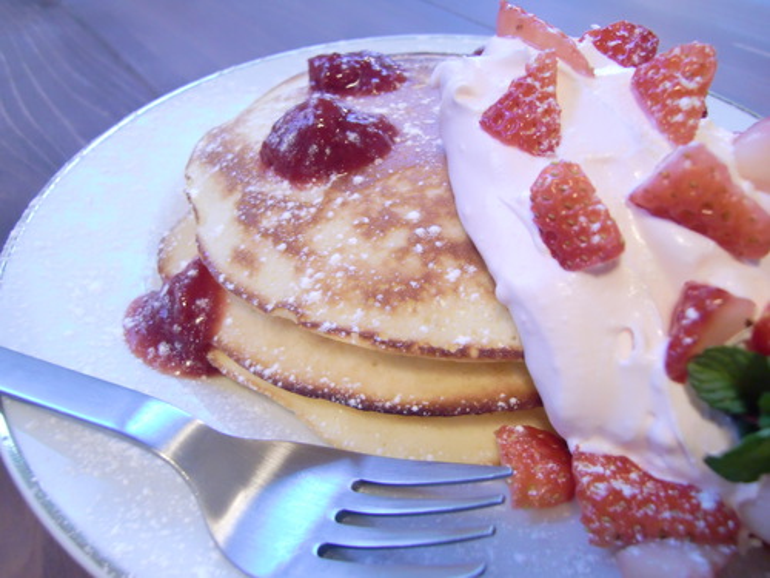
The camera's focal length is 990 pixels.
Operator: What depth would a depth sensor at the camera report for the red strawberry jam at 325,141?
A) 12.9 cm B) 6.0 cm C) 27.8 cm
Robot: C
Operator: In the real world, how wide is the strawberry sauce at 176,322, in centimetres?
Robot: 2.4 cm
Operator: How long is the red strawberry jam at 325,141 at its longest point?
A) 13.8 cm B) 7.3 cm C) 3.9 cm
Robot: C
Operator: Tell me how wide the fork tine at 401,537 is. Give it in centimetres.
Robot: 0.4 cm
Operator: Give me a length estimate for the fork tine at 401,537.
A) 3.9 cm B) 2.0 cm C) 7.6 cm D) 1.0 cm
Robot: A
